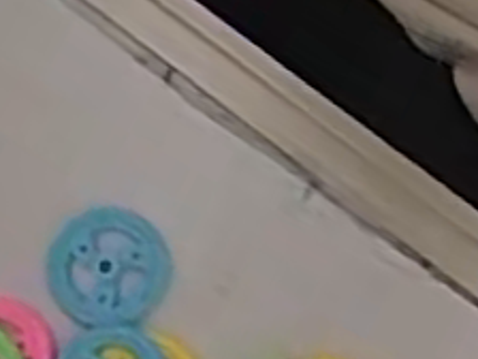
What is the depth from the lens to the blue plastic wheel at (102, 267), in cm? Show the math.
Edges: (45, 267), (173, 267)
Real size across the view ≈ 3.2 cm
Size in pixels = 173 - 45 = 128 px
Focal length ≈ 1310 px
Distance from the camera = focal length × real size / size in pixels = 1310 × 3.2 / 128 = 32.8 cm
